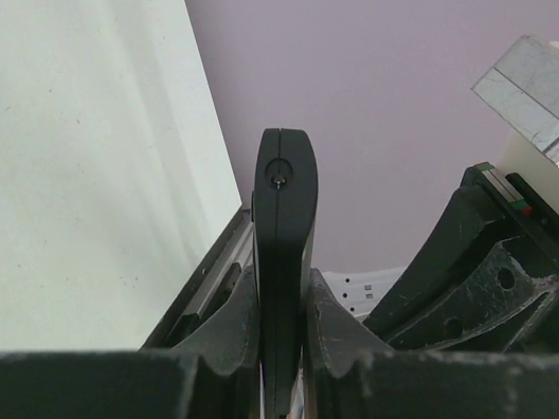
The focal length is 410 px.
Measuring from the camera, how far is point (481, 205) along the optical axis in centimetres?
15.9

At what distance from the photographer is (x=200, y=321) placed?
1.662 ft

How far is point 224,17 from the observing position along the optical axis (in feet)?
2.395

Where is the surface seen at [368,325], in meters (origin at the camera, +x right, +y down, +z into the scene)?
(0.042, 0.055, 0.194)

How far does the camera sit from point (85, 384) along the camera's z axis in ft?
0.121

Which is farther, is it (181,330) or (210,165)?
(210,165)

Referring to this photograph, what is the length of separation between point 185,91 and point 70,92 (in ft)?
0.853

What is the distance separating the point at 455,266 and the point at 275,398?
97 mm

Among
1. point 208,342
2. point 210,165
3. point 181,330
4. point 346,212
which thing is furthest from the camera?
point 346,212

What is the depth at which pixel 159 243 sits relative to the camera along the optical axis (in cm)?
45.8

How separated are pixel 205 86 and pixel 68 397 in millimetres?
705

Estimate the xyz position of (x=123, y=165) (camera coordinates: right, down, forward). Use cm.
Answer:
(-15.5, -4.4, 41.6)

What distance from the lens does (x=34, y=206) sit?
297mm

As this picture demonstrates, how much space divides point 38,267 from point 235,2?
592mm

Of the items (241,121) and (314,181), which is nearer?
(314,181)

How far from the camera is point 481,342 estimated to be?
0.167 metres

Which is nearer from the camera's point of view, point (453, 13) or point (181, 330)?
point (181, 330)

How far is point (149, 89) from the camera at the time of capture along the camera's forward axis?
500 millimetres

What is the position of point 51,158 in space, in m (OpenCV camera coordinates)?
(-0.176, -0.040, 0.322)

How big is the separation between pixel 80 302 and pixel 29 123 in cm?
14.0

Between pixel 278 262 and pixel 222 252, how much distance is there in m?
0.572

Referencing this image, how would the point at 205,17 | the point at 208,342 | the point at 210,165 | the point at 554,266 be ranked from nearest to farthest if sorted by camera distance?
the point at 208,342 < the point at 554,266 < the point at 210,165 < the point at 205,17

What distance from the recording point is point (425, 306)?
17.9 centimetres
